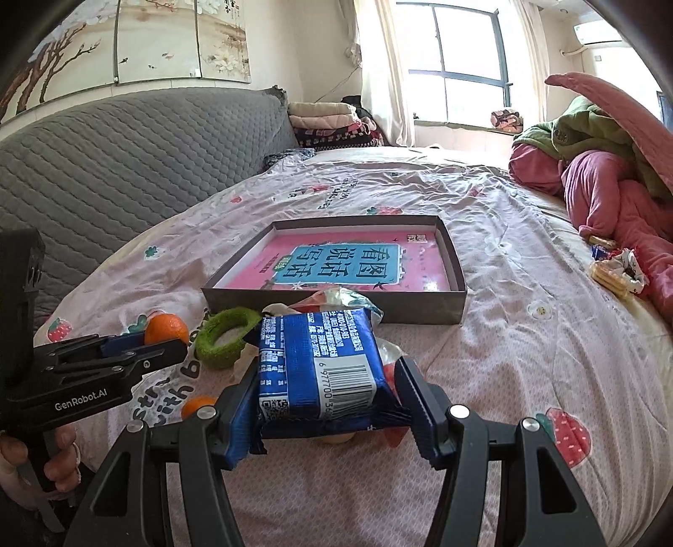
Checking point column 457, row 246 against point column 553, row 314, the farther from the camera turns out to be point column 457, row 246.
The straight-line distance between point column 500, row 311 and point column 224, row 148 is 127.0 centimeters.
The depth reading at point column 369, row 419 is 9.2 centimeters.
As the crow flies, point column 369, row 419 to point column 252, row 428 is 4.5 centimeters.
